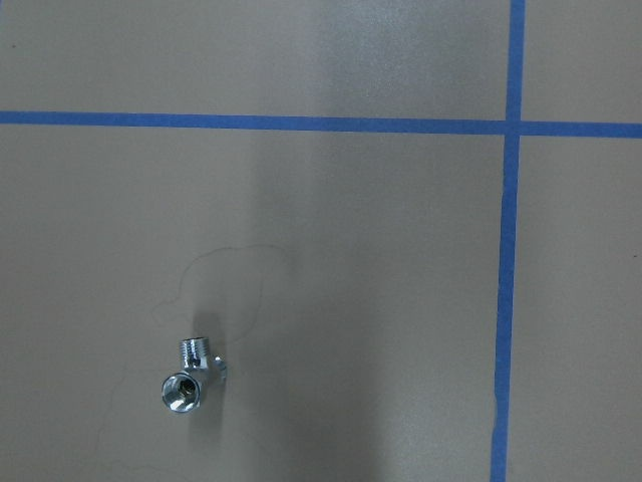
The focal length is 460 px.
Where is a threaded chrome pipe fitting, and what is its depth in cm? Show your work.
Pixel: (184, 387)
Endpoints: (162, 398), (210, 354)
Apparent size = √((210 - 162)² + (398 - 354)²) = 65 px
True size ≈ 4.2 cm
Distance = focal length · true size / apparent size = 460 · 4.2 / 65 = 29.7 cm
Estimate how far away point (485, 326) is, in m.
0.318
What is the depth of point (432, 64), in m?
0.330
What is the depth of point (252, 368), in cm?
33.3
